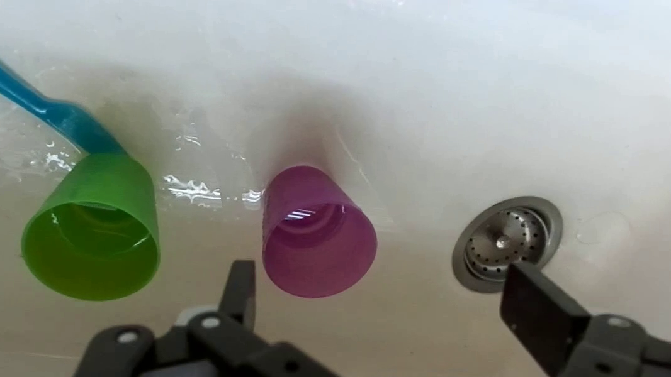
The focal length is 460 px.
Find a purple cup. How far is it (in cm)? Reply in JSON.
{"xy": [317, 251], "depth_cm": 34.3}
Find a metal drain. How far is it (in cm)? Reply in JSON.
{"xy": [506, 242], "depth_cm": 43.6}
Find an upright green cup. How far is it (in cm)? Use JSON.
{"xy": [90, 251], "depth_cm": 31.8}
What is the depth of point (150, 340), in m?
0.107
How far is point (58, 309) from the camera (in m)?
0.395
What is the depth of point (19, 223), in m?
0.355
